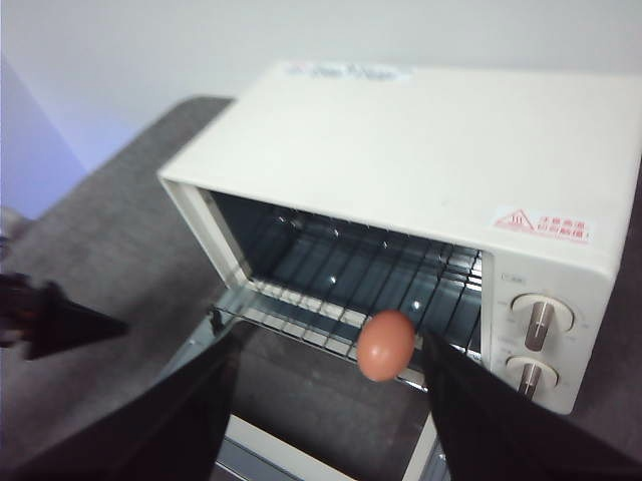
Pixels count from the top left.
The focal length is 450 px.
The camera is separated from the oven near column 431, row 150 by 0.346 metres.
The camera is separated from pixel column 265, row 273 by 0.515 metres.
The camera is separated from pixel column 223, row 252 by 0.469 metres.
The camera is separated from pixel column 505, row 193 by 0.296 metres.
